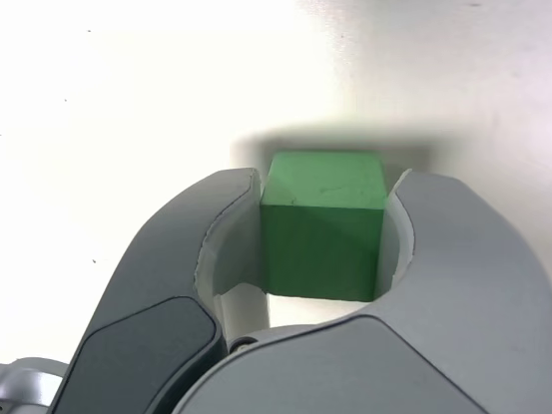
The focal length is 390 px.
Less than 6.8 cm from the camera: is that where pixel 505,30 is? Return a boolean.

false

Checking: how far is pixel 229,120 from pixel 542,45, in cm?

about 10.8 cm

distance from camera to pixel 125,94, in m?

about 0.155 m

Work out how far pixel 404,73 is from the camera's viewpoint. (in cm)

about 13.6 cm

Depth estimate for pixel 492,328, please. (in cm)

about 6.2 cm

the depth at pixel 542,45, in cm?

about 12.5 cm

